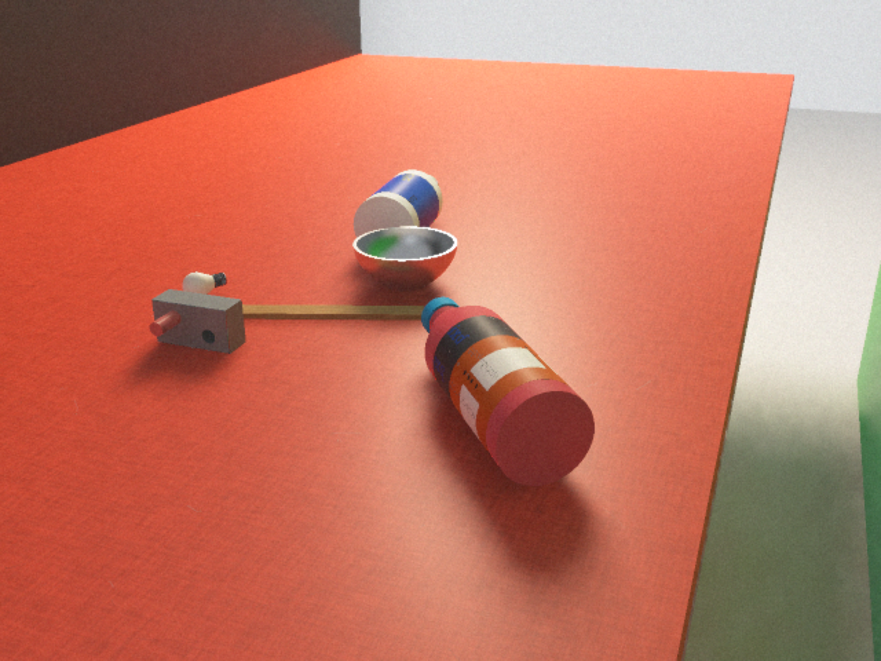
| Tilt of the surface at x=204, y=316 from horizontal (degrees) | 89 |
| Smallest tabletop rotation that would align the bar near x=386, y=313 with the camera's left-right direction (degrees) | 2 |
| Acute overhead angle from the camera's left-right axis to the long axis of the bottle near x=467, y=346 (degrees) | 71 |
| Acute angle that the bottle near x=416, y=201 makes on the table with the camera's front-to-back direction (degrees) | 16 |
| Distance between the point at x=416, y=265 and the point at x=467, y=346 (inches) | 8.3 |
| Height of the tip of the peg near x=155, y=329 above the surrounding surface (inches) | 0.9 |
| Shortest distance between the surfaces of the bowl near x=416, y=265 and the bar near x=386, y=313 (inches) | 1.1 |
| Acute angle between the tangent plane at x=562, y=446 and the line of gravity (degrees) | 0 |
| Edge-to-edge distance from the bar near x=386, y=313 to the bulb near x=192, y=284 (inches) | 0.9 |
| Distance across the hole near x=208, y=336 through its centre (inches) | 0.4 |
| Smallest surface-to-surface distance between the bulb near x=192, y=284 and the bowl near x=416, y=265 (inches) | 4.4 |
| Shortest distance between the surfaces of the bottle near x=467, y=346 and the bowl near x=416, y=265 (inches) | 4.0 |
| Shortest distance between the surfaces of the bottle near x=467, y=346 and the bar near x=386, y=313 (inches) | 2.5 |
